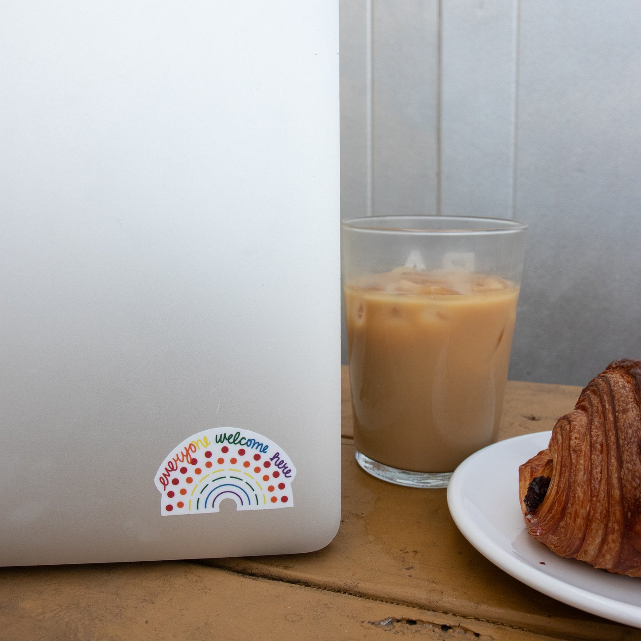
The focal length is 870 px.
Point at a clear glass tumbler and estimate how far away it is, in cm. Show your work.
Pixel: (427, 337)
Edges: (414, 485), (441, 216)
Size in the image = sqrt((441 - 414)^2 + (485 - 216)^2) = 270 px
True size: about 12.9 cm
Depth = focal length * true size / size in the image = 870 * 12.9 / 270 = 41.6 cm
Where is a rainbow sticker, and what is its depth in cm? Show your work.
Pixel: (224, 473)
Edges: (155, 480), (295, 469)
Size in the image = sqrt((295 - 155)^2 + (480 - 469)^2) = 140 px
True size: about 5.3 cm
Depth = focal length * true size / size in the image = 870 * 5.3 / 140 = 32.9 cm
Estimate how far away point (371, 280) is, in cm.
42.5
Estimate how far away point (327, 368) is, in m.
0.333
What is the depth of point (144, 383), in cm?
32.2
